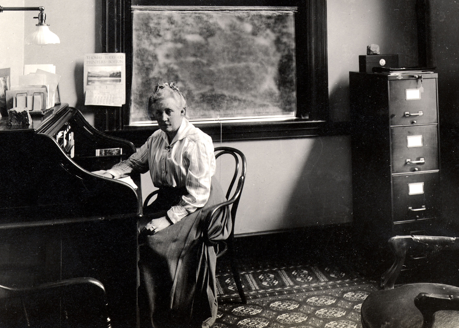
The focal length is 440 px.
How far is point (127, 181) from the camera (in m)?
2.594
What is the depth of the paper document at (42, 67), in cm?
295.9
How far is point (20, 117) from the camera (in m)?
1.868
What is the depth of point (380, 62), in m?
3.424
